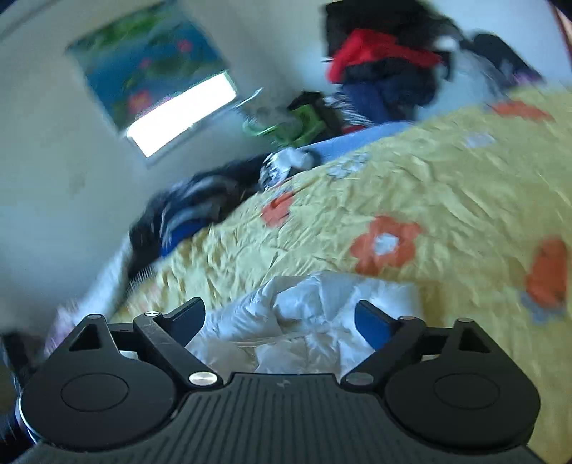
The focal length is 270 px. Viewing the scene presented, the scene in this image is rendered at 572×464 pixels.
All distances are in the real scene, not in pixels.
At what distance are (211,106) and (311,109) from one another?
925 millimetres

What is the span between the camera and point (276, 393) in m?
0.05

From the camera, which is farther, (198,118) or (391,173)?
(198,118)

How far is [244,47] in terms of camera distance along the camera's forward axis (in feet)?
7.30

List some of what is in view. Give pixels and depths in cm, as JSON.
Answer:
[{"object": "yellow bedspread", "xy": [446, 185], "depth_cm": 32.5}, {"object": "white garment", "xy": [322, 303], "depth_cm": 24.0}]

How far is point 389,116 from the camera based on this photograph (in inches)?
47.37

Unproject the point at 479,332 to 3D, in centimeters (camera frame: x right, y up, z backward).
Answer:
(6.8, -3.2, -7.0)

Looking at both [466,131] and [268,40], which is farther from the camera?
[268,40]

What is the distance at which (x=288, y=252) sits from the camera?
433 mm

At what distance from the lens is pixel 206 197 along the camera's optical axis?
30.67 inches

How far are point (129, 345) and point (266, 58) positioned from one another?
3053mm

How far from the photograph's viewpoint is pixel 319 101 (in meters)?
2.31

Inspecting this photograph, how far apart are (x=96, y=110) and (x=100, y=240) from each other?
108.7cm

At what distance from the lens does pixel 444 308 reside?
20.3 centimetres

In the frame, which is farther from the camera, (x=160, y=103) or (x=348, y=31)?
(x=160, y=103)

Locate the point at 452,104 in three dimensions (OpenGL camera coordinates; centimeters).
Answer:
(89.4, 72.8, -107.2)

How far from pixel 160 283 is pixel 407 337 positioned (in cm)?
64.5

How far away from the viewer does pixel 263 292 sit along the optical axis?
11.15 inches
